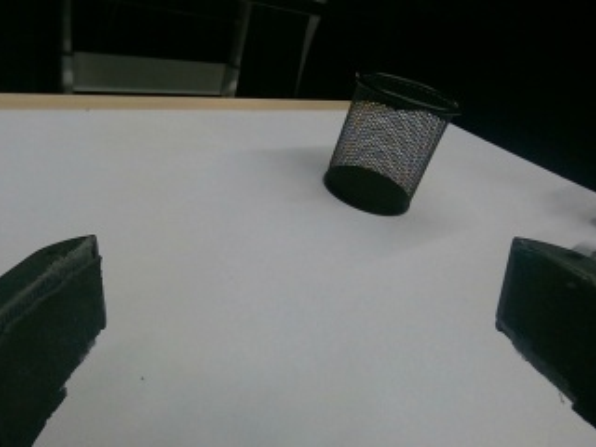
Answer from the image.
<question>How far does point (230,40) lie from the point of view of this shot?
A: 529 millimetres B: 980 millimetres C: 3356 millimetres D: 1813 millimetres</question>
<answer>D</answer>
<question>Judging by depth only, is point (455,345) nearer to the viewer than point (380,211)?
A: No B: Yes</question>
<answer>B</answer>
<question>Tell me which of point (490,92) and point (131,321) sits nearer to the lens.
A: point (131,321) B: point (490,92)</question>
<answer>A</answer>
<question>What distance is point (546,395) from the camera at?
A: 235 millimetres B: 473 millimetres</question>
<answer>A</answer>
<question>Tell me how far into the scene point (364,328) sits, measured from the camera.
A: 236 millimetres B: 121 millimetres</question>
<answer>A</answer>
